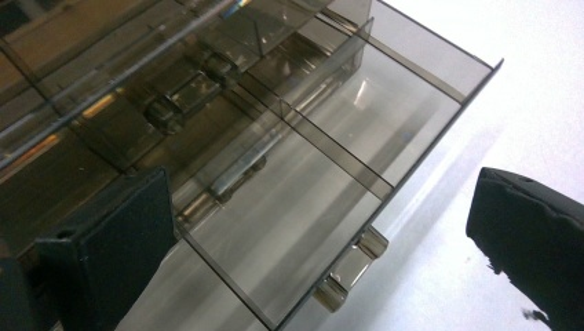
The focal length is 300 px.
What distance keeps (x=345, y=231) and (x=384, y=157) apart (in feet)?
0.172

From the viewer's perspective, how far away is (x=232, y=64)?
0.106 metres

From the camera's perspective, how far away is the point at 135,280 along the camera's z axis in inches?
2.71

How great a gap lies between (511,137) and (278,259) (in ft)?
0.529

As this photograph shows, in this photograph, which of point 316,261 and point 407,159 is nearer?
point 316,261

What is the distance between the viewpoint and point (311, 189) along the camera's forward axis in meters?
0.177

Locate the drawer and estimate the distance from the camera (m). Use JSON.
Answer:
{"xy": [303, 193], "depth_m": 0.176}

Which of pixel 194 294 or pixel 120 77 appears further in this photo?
pixel 194 294

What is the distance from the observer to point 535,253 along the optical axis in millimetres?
67

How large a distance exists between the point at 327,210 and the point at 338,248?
0.022 m

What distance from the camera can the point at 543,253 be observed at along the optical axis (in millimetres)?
65

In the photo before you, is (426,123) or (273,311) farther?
(426,123)

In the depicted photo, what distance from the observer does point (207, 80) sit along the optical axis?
105mm

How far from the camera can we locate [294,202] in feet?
0.570

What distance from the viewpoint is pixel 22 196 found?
85 mm

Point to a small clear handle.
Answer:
(347,271)

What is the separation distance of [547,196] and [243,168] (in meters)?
0.133

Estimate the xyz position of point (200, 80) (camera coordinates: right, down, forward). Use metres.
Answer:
(-0.032, -0.030, 0.104)

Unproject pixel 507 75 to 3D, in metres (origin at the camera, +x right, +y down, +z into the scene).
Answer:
(0.150, -0.063, 0.206)
